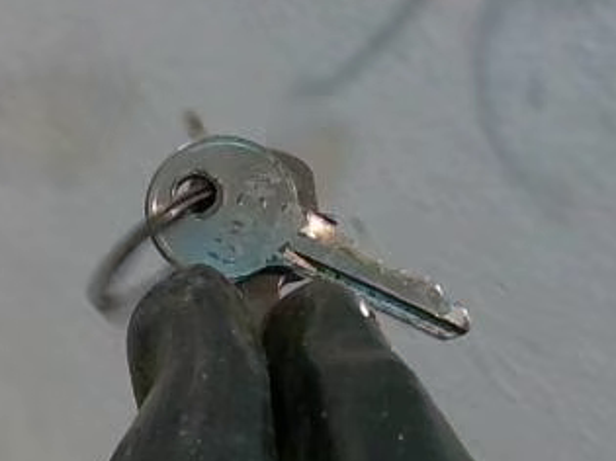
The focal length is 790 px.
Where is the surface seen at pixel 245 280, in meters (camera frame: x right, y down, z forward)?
(-0.009, 0.007, 0.110)

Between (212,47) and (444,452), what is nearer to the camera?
(444,452)

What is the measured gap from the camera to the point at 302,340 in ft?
0.280

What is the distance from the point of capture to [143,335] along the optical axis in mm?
91

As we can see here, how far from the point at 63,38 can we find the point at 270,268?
18.6 centimetres

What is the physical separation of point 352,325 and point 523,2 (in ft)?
0.440

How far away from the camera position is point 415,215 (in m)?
0.211

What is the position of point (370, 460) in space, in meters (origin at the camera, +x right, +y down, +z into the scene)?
(0.005, 0.019, 0.065)

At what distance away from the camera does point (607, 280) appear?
0.629 ft

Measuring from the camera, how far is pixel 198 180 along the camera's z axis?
109 mm

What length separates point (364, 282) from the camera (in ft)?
0.372

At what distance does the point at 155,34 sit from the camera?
0.810ft

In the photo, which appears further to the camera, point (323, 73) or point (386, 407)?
point (323, 73)

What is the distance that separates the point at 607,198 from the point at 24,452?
8.18 inches

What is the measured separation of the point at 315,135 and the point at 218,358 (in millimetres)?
152

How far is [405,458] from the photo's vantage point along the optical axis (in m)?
0.065

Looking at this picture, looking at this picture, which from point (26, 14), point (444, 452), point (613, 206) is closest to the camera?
point (444, 452)
